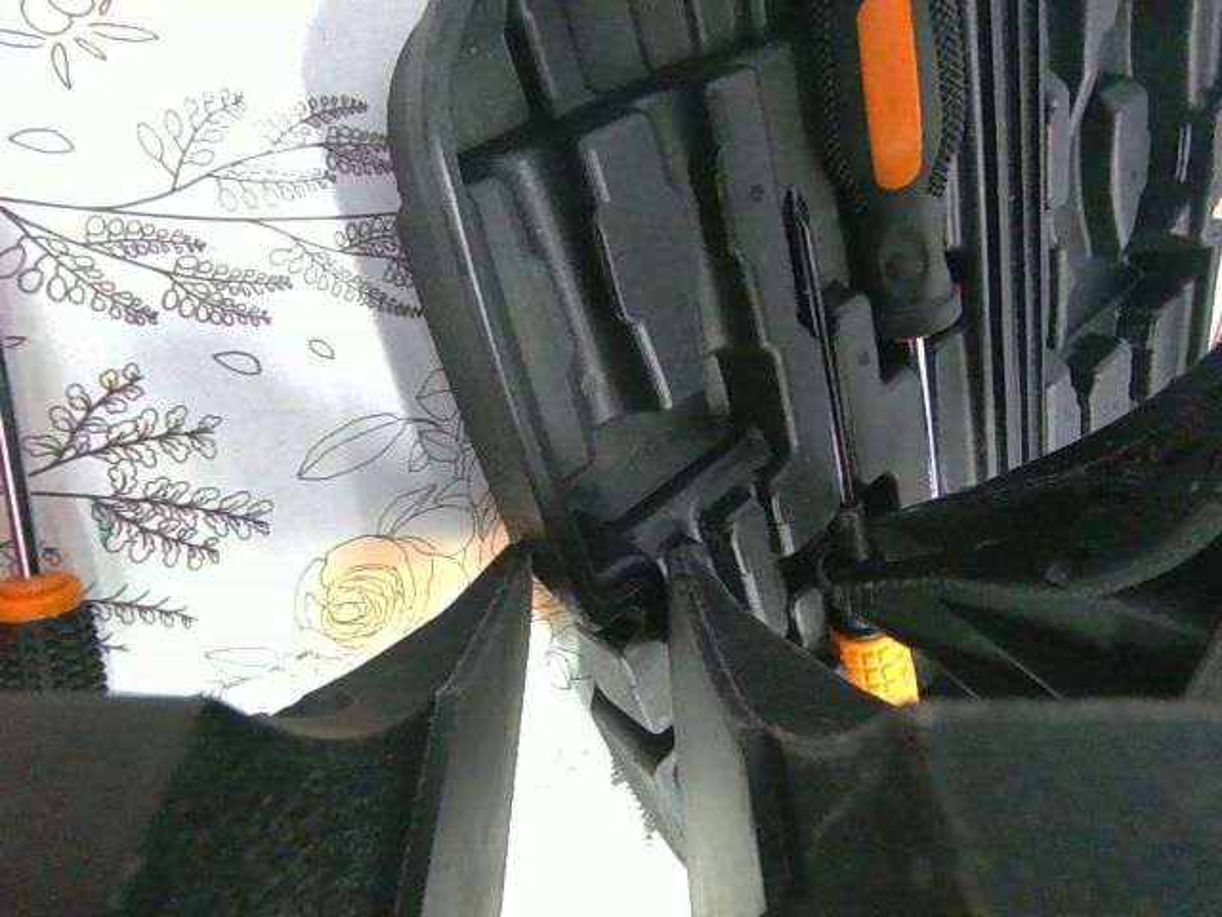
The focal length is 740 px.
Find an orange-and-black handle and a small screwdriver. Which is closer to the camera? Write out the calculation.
Orange-and-black handle: at (888, 56), depth ≈ 14.3 cm
Small screwdriver: at (48, 631), depth ≈ 10.0 cm
Depths: 10.0 < 14.3
Answer: small screwdriver
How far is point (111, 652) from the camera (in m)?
0.116
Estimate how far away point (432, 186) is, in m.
0.102
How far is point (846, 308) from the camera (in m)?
0.166
